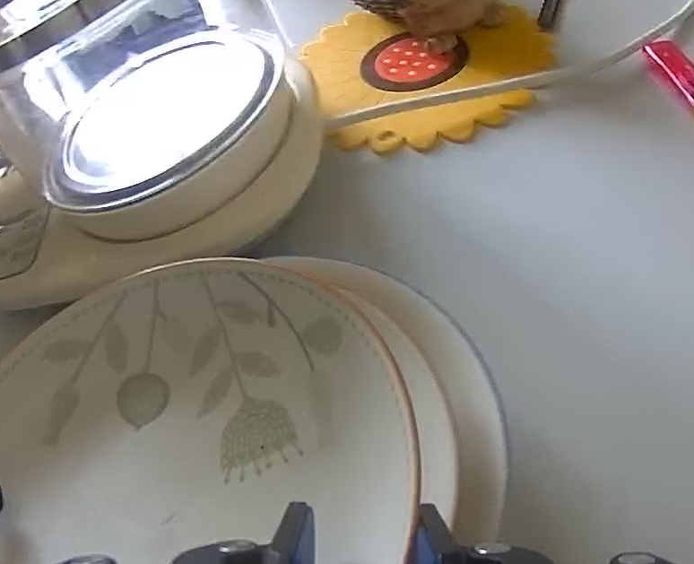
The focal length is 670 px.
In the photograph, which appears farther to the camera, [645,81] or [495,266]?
[645,81]

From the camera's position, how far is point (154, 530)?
0.573 feet

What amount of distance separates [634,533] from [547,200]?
0.167 meters

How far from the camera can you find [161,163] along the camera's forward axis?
1.025ft

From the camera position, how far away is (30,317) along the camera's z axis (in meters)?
0.375

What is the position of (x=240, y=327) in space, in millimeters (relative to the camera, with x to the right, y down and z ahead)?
(-31, 13, 193)

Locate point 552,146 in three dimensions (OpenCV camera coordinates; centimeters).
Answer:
(10.8, -7.3, 33.6)

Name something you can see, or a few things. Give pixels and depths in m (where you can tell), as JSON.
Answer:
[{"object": "top plate", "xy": [167, 425]}, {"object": "red lighter", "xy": [691, 89], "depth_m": 0.326}, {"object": "yellow sunflower mat", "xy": [427, 66], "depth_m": 0.401}, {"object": "white cable", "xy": [660, 30]}]

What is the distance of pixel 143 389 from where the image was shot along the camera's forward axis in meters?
0.201

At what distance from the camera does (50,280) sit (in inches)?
13.26

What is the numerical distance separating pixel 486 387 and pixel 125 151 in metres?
0.220

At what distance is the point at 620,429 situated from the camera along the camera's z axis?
23.8 cm

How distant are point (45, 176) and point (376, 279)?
201 mm

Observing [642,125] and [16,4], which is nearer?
[16,4]

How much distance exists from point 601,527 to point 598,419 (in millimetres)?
44

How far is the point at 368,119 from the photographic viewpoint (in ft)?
1.251

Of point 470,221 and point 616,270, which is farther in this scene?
point 470,221

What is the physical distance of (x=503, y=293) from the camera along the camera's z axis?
0.291 meters
